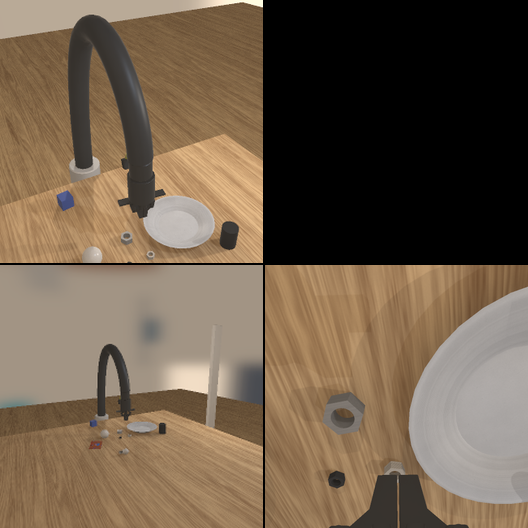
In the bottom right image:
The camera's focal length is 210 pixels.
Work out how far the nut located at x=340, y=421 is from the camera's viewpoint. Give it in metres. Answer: Around 0.157 metres.
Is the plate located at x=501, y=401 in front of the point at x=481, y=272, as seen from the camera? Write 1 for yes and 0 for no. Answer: 0
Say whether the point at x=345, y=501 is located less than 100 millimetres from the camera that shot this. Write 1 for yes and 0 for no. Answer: 0
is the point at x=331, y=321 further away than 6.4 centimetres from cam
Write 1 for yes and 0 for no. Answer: 1
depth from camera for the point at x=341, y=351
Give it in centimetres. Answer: About 14.0 centimetres from the camera.
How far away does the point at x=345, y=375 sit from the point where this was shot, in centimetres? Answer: The depth is 14.8 centimetres.
